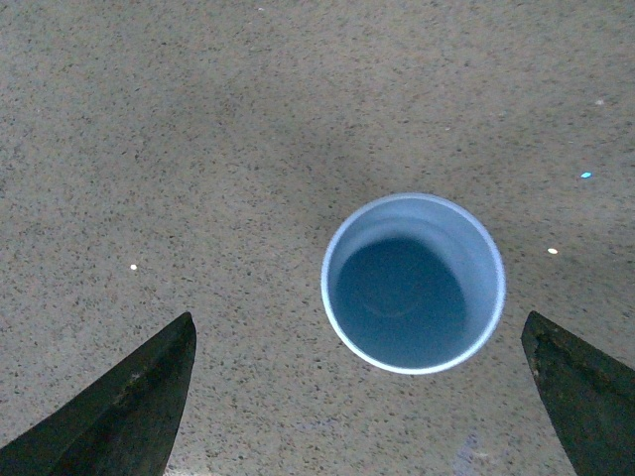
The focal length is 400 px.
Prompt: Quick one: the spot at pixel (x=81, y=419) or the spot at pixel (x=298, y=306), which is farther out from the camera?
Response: The spot at pixel (x=298, y=306)

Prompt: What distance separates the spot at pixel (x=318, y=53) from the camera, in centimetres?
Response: 30.8 centimeters

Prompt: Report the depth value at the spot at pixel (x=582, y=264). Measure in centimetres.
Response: 26.5 centimeters

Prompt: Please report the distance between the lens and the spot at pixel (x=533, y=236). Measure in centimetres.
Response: 27.1 centimeters

